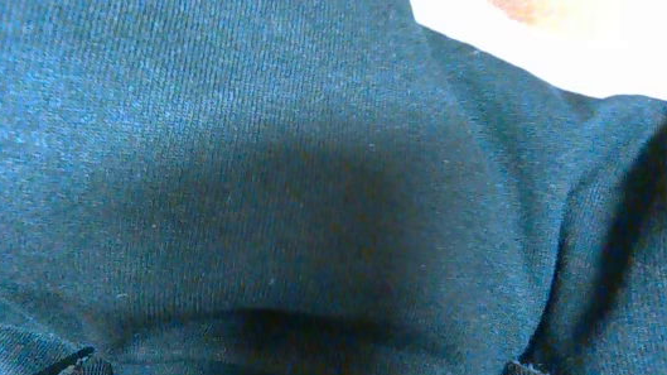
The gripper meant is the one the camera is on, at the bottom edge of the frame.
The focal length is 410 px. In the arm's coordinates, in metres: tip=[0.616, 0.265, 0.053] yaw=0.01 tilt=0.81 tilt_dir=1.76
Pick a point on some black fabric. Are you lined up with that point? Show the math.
Black fabric: at (256, 193)
Where the gripper would land, going straight down: (302, 373)
Offset right in the image ≈ -0.009 m
Offset up in the image ≈ 0.038 m
Image right, in the arm's axes = (cos(yaw), sin(yaw)) = (cos(0.01), sin(0.01)) = (1.000, 0.010)
Image up, in the arm's axes = (-sin(yaw), cos(yaw)) = (-0.010, 1.000)
Move = offset right · image right + offset up · image up = -0.009 · (1.000, 0.010) + 0.038 · (-0.010, 1.000) = (-0.009, 0.038) m
New position = tip + move = (0.616, 0.265) + (-0.009, 0.038) = (0.607, 0.303) m
Distance to move = √((-0.009)² + 0.038²) = 0.039 m
Lined up (within 0.02 m)? 0.039 ≥ 0.02, so no
